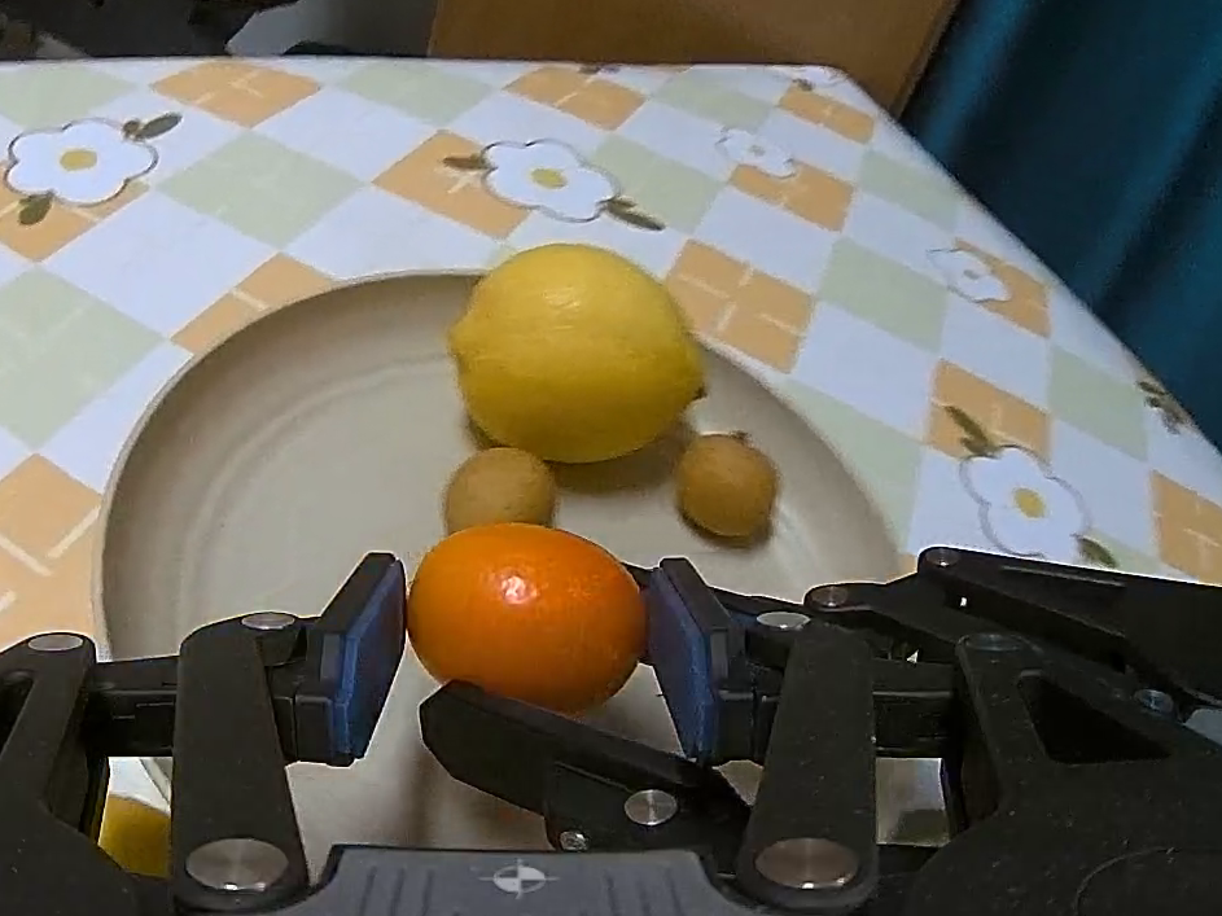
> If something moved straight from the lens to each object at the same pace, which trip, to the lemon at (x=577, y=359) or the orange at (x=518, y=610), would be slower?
The lemon
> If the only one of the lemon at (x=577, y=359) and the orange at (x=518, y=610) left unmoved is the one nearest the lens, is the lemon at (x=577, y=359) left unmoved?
No
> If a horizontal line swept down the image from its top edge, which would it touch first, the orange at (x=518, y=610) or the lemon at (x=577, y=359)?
The lemon
